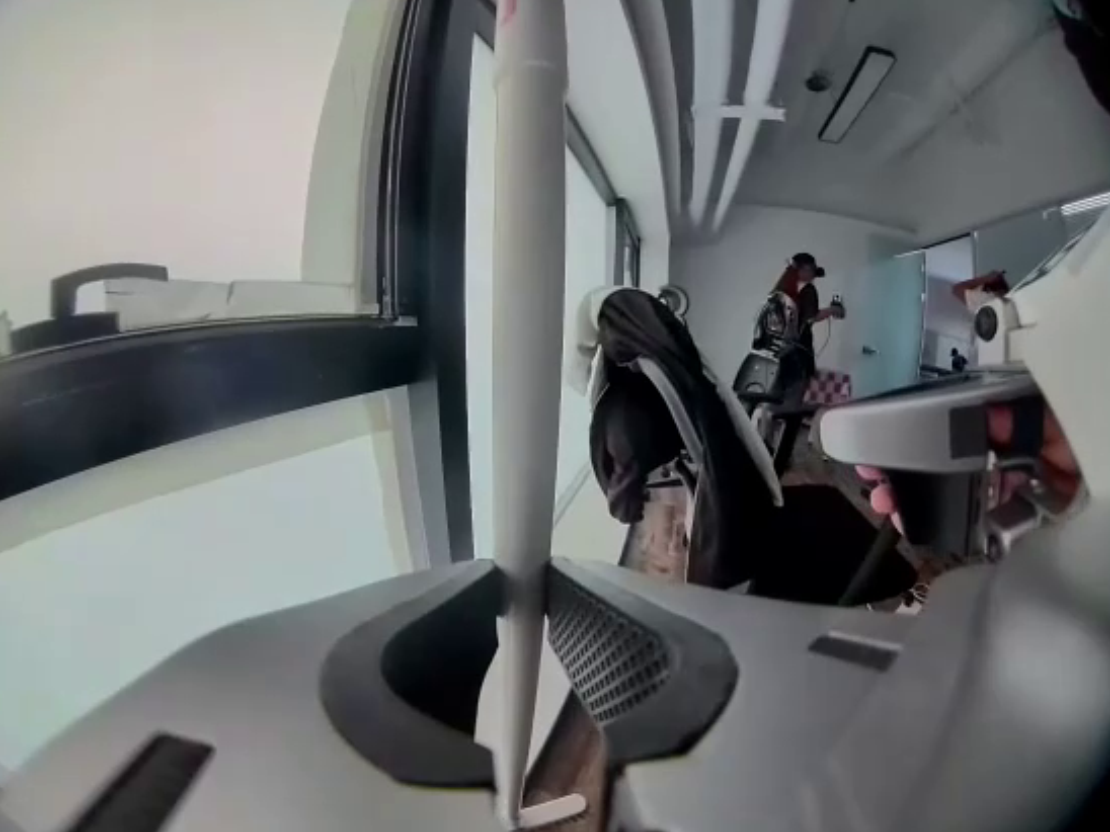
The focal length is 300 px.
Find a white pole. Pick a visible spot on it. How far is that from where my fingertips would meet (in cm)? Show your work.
Where the fingertips would meet: pixel (533, 544), depth ≈ 11.0 cm
White pole: pixel (515, 367), depth ≈ 8.5 cm
Forward = object depth − fingertip depth = 8.5 − 11.0 = -2.5 cm
Right of the fingertips ≈ -0.7 cm
Down from the fingertips ≈ -6.4 cm
Distance = √(forward² + right² + down²) = √((-2.5)² + (-0.7)² + (-6.4)²) = 6.9 cm
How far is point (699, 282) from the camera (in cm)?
273.7
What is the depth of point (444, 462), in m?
0.49
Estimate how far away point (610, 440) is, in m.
0.85
